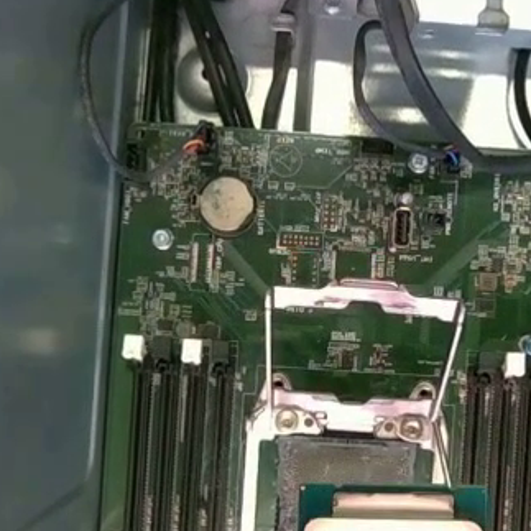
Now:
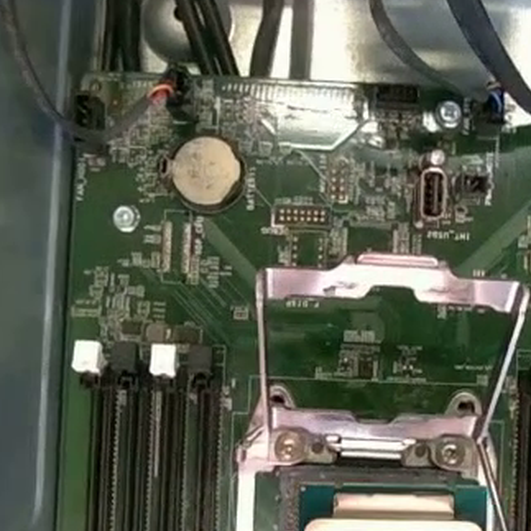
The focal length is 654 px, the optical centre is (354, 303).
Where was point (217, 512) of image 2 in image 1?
[229, 470]
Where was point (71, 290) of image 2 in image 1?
[118, 294]
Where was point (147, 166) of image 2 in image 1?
[179, 198]
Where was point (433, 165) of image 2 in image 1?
[403, 204]
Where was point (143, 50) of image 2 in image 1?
[176, 101]
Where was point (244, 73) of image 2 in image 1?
[257, 123]
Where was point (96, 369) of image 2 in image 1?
[139, 357]
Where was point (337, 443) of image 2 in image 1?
[324, 418]
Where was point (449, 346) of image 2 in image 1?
[413, 345]
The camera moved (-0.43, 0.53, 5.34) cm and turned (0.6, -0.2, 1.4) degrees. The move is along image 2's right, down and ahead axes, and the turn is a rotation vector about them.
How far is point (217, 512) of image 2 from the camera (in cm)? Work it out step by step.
In image 1: (229, 470)
Lens distortion: small
Corrected for the turn = (229, 470) rotated by (-0.6, 0.2, -1.4) degrees = (235, 480)
Disparity in y = 480 − 512 = -32 px
Pixels from centre = 480 − 303 = 177 px
Depth = (focal length × move down − pixels from centre × move ahead) / disparity = (654 × 0.53 − 177 × 5.34) / (-32) = (346.62 − 945.18) / (-32) = -598.56 / (-32) = 18.7 cm
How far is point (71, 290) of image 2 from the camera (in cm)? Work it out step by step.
In image 1: (118, 294)
Lens distortion: small
Corrected for the turn = (118, 294) rotated by (-0.6, 0.2, -1.4) degrees = (121, 307)
Disparity in x = 121 − 71 = 50 px
Pixels from centre = 121 − 354 = -233 px
Depth = (focal length × move right − pixels from centre × move ahead) / disparity = (654 × (-0.43) − (-233) × 5.34) / 50 = (-281.22 − (-1244.22)) / 50 = 963 / 50 = 19.3 cm
